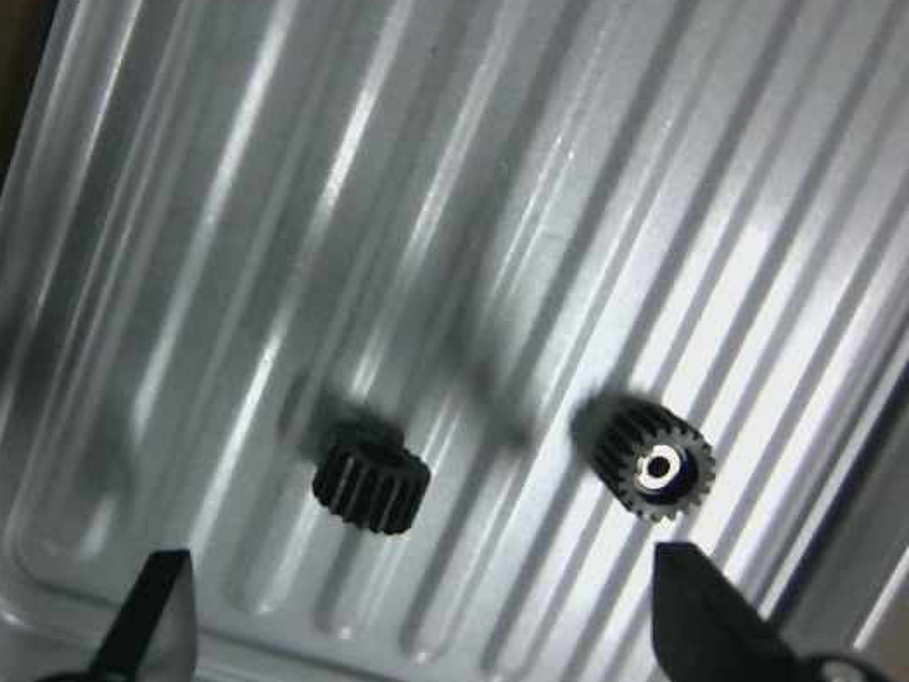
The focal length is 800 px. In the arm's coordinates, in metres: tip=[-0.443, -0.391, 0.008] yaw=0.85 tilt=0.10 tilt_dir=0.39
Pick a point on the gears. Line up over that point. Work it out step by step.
Gears: pixel (374, 487)
Spot straight below the gripper: (409, 541)
Error right in the picture ≈ -0.010 m
Error up in the picture ≈ 0.020 m
Picture right, in the arm's axes = (cos(yaw), sin(yaw)) = (cos(0.85), sin(0.85)) = (0.660, 0.751)
Picture up, in the arm's axes = (-sin(yaw), cos(yaw)) = (-0.751, 0.660)
Move = error right × picture right + error up × picture up = -0.010 × (0.660, 0.751) + 0.020 × (-0.751, 0.660) = (-0.022, 0.006) m
New position = tip + move = (-0.443, -0.391) + (-0.022, 0.006) = (-0.465, -0.385) m
Length of the move = √((-0.022)² + 0.006²) = 0.023 m
Lined up to begin with (within 0.02 m)? 0.023 ≥ 0.02, so no
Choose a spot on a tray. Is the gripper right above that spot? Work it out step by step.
Tray: pixel (322, 126)
Spot straight below the gripper: (409, 541)
Error right in the picture ≈ -0.017 m
Error up in the picture ≈ 0.088 m
Picture right, in the arm's axes = (cos(yaw), sin(yaw)) = (cos(0.85), sin(0.85)) = (0.660, 0.751)
Picture up, in the arm's axes = (-sin(yaw), cos(yaw)) = (-0.751, 0.660)
Move = error right × picture right + error up × picture up = -0.017 × (0.660, 0.751) + 0.088 × (-0.751, 0.660) = (-0.077, 0.045) m
New position = tip + move = (-0.443, -0.391) + (-0.077, 0.045) = (-0.520, -0.346) m
Length of the move = √((-0.077)² + 0.045²) = 0.089 m
Lined up (within 0.02 m)? 0.089 ≥ 0.02, so no
